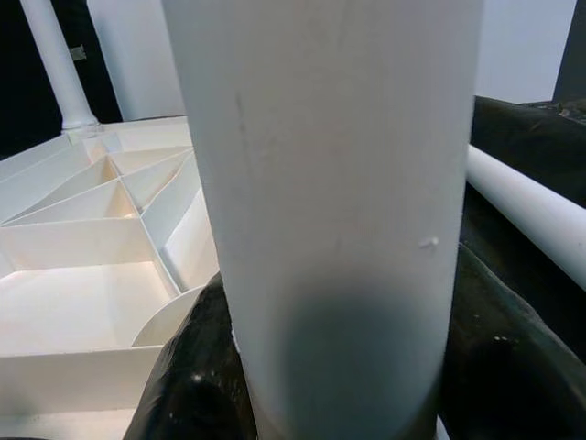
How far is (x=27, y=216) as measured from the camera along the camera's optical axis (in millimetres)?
272

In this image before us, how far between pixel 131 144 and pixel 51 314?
271 millimetres

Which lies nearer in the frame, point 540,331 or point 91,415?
point 540,331

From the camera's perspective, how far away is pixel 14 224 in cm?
26.2

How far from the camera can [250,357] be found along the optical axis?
0.197ft

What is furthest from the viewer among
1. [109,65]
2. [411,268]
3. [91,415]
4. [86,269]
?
[109,65]

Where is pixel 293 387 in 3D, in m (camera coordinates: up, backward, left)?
(-0.027, -0.057, 0.000)

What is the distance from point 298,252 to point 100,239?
236 mm

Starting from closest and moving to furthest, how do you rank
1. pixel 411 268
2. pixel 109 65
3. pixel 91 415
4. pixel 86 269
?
pixel 411 268 < pixel 91 415 < pixel 86 269 < pixel 109 65

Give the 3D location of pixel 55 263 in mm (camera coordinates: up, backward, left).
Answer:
(-32, -240, 156)

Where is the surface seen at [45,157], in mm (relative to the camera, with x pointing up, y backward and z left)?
(59, -370, 251)

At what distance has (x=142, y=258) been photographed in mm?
246

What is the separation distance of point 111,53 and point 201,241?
38.5 cm

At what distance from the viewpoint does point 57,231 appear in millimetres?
248

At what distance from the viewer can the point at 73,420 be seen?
0.486 feet

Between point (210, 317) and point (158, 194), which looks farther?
point (158, 194)

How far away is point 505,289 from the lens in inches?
2.45

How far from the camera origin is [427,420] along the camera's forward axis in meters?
0.060

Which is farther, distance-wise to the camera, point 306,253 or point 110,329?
point 110,329

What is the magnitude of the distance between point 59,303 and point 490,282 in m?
0.227

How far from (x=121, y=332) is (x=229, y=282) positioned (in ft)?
0.533

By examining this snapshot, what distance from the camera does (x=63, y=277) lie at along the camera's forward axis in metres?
0.231

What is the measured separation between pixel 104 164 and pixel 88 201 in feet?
0.279
